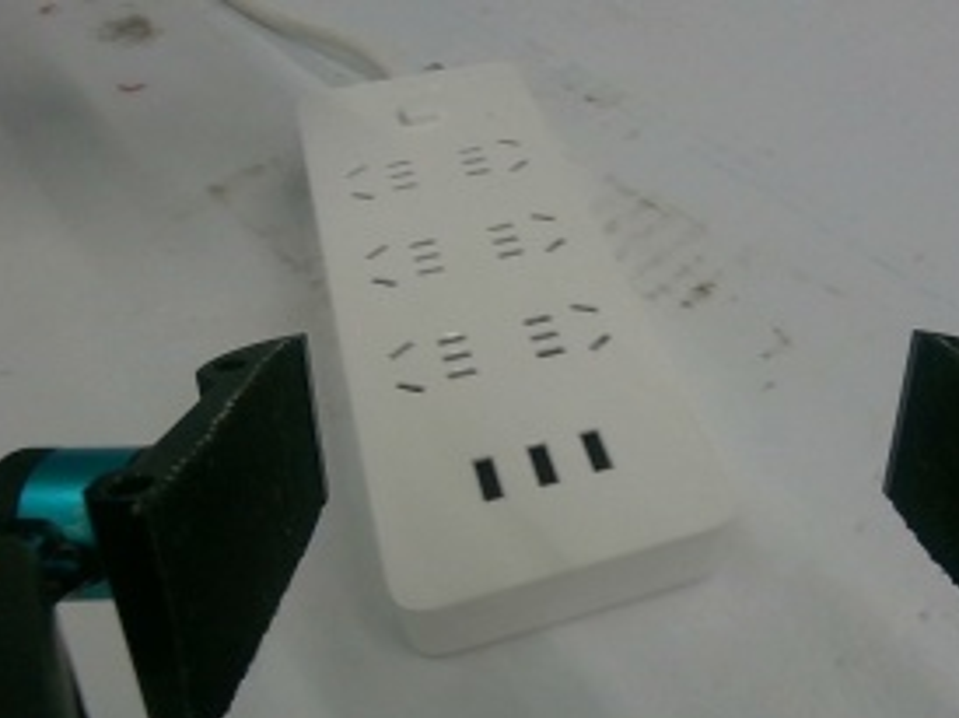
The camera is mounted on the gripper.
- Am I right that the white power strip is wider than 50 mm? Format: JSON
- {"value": true}
